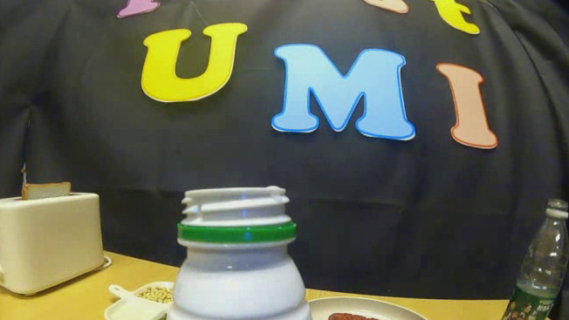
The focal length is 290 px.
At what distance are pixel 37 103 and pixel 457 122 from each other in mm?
1319

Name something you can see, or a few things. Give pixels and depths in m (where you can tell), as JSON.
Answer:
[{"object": "divided white dish", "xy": [135, 312], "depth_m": 0.266}, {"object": "clear water bottle", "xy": [531, 289]}, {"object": "cream toaster", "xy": [42, 241], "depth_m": 0.315}]

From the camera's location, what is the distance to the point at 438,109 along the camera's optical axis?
602 mm

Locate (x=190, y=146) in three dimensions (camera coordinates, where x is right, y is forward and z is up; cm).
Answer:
(-22.0, 66.2, 4.3)

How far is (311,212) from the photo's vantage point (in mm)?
603

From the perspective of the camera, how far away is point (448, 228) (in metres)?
0.56

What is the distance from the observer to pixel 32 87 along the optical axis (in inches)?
29.51

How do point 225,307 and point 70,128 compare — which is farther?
point 70,128

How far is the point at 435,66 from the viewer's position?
0.62 m

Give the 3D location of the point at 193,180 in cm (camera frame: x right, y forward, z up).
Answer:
(-21.3, 64.9, -4.9)

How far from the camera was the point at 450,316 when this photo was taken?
1.059ft

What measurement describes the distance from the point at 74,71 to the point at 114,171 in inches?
19.70

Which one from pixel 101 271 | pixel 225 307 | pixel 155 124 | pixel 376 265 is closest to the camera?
pixel 225 307

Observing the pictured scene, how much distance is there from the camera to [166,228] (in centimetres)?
64.1

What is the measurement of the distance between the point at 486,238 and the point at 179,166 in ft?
2.52

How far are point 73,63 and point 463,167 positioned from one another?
123.4 cm

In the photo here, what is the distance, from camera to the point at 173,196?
650mm

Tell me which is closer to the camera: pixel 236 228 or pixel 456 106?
pixel 236 228
